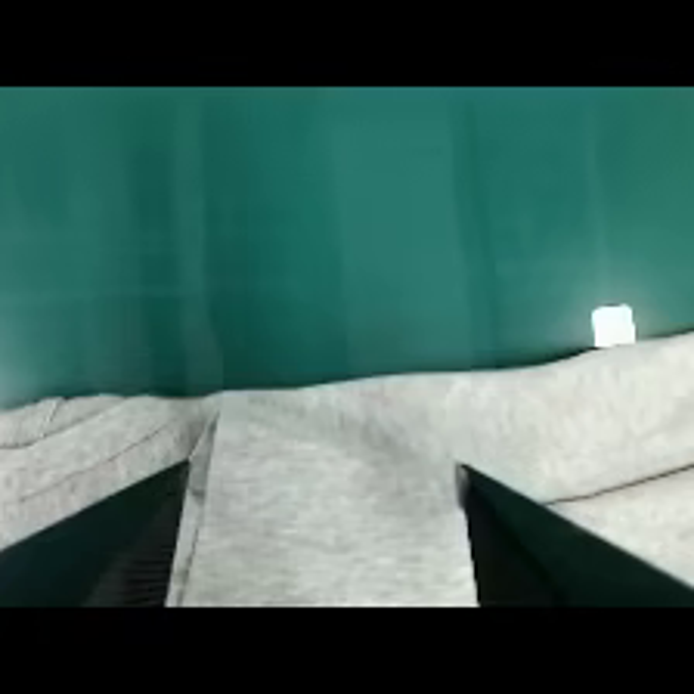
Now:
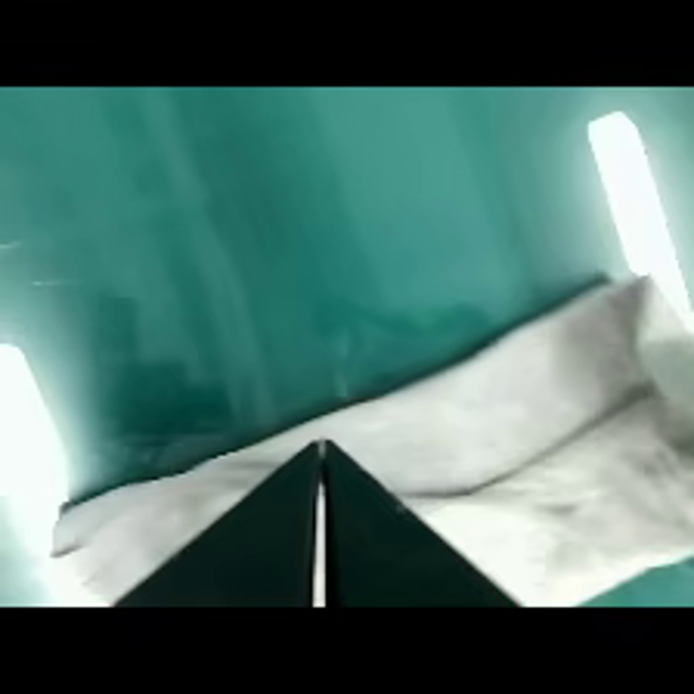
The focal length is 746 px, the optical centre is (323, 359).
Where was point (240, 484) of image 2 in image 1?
[271, 404]
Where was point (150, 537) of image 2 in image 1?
[149, 444]
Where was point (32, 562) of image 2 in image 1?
out of view
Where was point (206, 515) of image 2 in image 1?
[222, 434]
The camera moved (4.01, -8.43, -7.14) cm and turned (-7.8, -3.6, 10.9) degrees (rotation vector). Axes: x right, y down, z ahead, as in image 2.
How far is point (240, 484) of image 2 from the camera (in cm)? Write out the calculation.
Same point in image 1: (271, 404)
Lens distortion: small
Without the rotation = (271, 404) rotated by (7.8, 3.6, -10.9) degrees = (318, 307)
Shift in y = 307 − 484 = -177 px
Pixels from centre = 307 − 359 = -52 px
Depth = (focal length × move down − pixels from centre × move ahead) ÷ shift = (746 × (-8.43) − (-52) × (-7.14)) ÷ (-177) = (-6288.78 − 371.28) ÷ (-177) = -6660.06 ÷ (-177) = 37.6 cm
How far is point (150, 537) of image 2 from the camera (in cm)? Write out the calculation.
Same point in image 1: (149, 444)
Lens distortion: small
Without the rotation = (149, 444) rotated by (7.8, 3.6, -10.9) degrees = (208, 369)
Shift in y = 369 − 537 = -168 px
Pixels from centre = 369 − 359 = 10 px
Depth = (focal length × move down − pixels from centre × move ahead) ÷ shift = (746 × (-8.43) − 10 × (-7.14)) ÷ (-168) = (-6288.78 − (-71.4)) ÷ (-168) = -6217.38 ÷ (-168) = 37.0 cm
